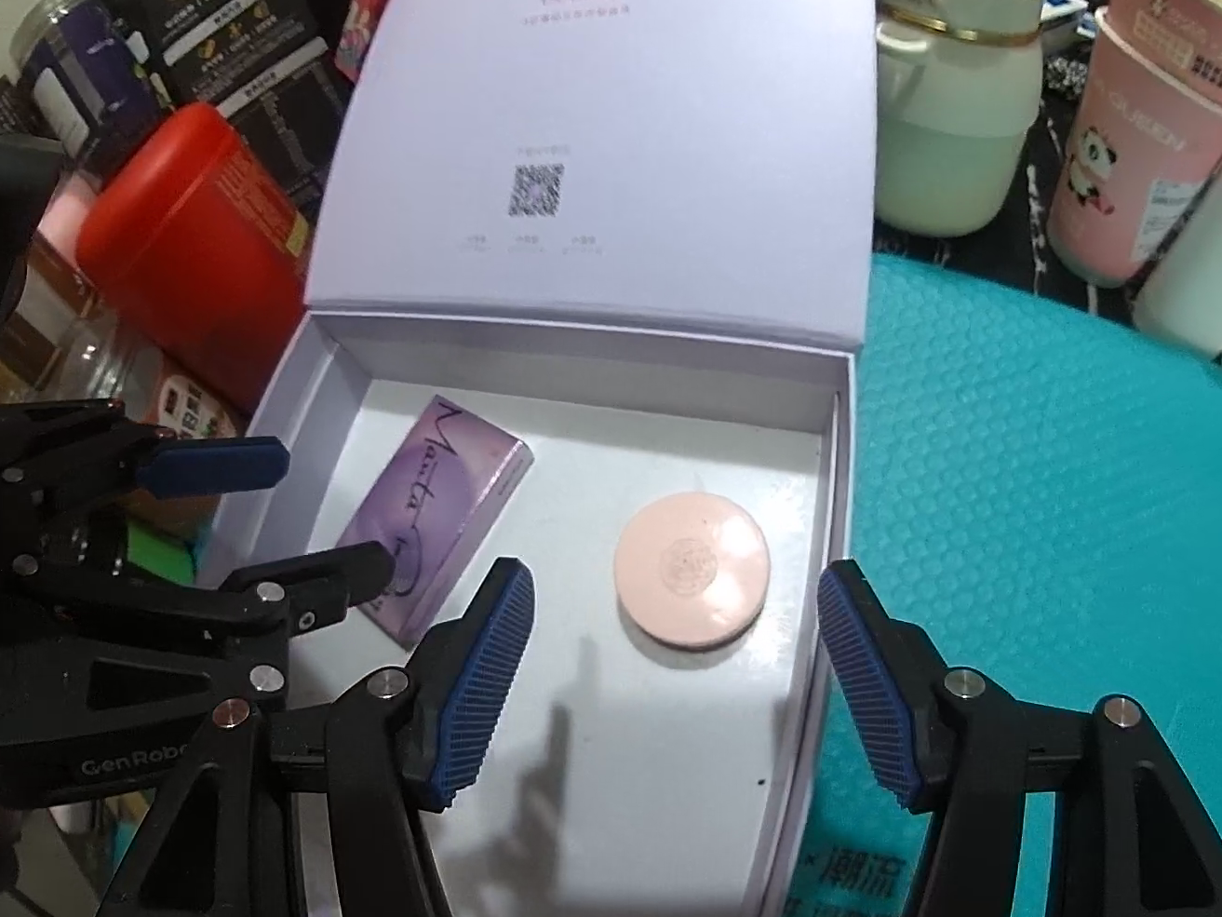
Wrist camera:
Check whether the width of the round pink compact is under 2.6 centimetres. No
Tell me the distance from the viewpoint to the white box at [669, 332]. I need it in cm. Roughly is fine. 18 centimetres
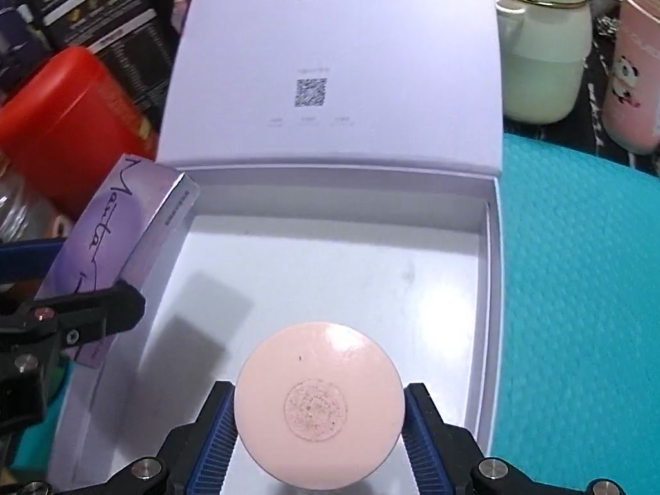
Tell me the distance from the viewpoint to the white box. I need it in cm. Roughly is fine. 25 centimetres
